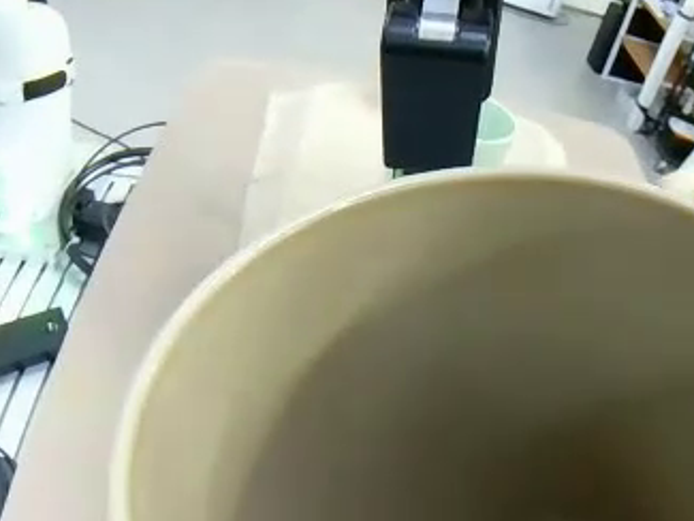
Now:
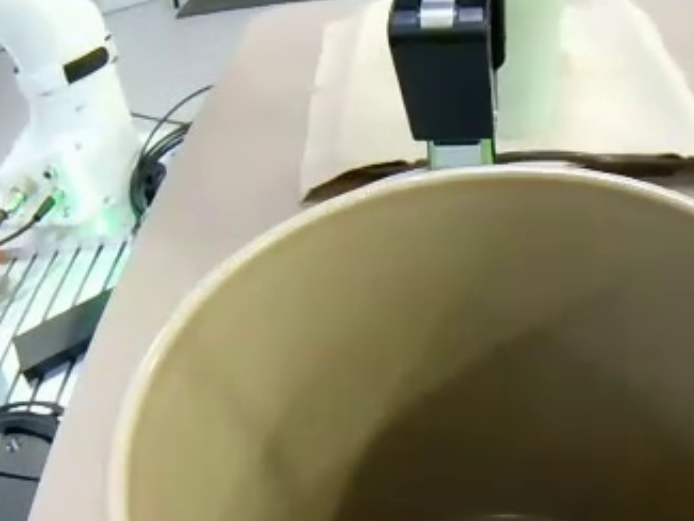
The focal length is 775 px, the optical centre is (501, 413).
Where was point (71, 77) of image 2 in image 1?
[28, 95]
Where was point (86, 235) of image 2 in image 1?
[11, 247]
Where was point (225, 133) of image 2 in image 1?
[167, 203]
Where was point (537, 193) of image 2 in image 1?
moved
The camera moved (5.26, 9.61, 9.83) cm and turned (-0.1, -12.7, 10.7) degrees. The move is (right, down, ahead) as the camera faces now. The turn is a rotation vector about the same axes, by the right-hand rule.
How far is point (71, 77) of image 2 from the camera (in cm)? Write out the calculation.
Match in image 1: (28, 95)
Lens distortion: too large to triangulate
Depth by eye ≈ 67.8 cm
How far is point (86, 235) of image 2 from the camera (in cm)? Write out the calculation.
Match in image 1: (11, 247)
Lens distortion: too large to triangulate
Depth by eye ≈ 76.9 cm
